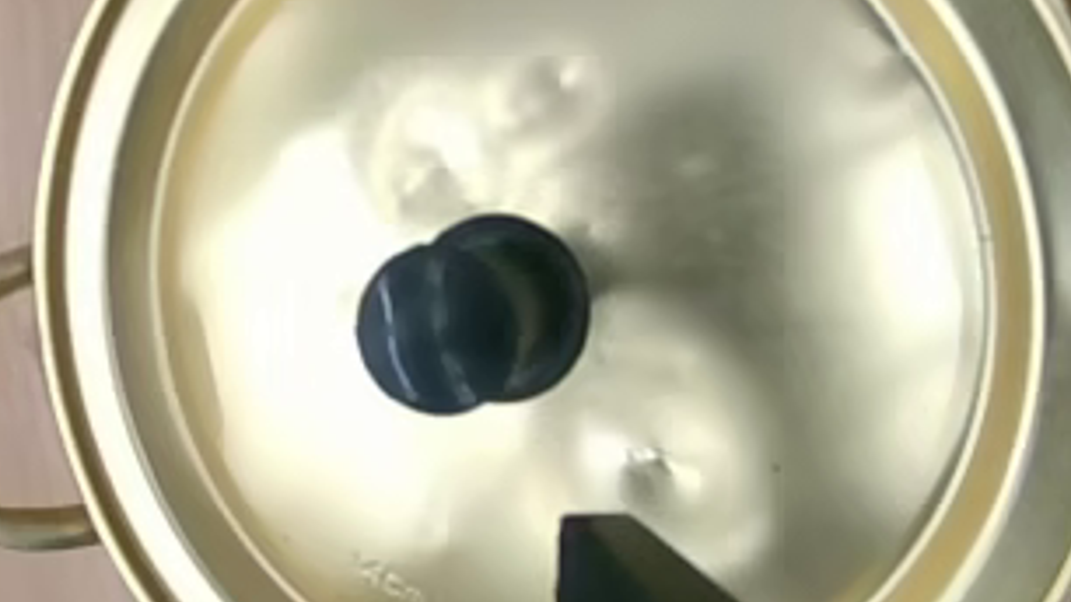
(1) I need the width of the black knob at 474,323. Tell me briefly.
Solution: Looks like 32 millimeters.
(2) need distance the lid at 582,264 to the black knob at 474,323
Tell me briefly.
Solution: Somewhere around 30 millimeters.
